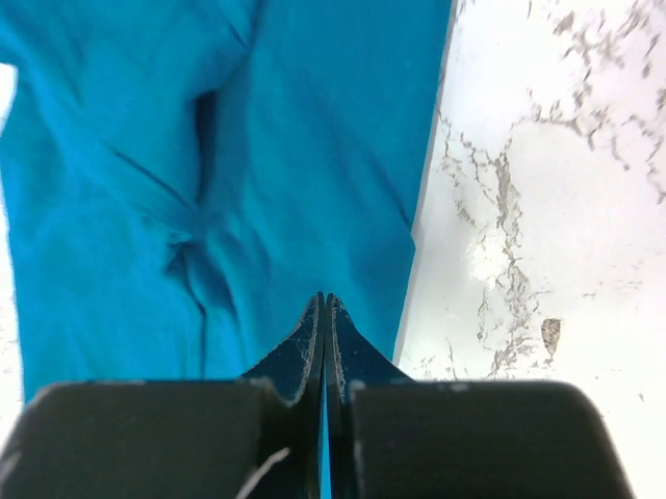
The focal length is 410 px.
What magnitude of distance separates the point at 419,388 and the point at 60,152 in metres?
0.213

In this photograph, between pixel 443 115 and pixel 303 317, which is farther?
pixel 443 115

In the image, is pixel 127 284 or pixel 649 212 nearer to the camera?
pixel 649 212

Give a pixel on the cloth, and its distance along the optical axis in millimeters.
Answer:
[261, 156], 165 millimeters

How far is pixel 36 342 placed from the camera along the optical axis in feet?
0.709

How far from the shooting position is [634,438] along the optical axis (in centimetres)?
16.2

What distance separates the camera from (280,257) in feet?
0.589

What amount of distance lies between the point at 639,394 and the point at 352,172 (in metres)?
0.142

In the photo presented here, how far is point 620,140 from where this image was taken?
13.9 centimetres

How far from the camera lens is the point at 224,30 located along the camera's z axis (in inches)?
5.74

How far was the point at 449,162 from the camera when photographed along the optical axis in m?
0.156

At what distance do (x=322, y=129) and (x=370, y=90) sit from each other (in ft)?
0.076

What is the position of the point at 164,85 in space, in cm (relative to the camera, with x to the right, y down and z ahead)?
(-5.7, -5.7, 13.9)

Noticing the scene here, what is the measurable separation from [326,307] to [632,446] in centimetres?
14.1

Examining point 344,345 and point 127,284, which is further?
point 127,284

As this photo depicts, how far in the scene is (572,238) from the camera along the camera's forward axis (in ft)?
0.494

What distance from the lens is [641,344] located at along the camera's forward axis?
15.3 centimetres

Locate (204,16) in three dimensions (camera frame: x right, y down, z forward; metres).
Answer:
(-0.046, -0.084, 0.145)
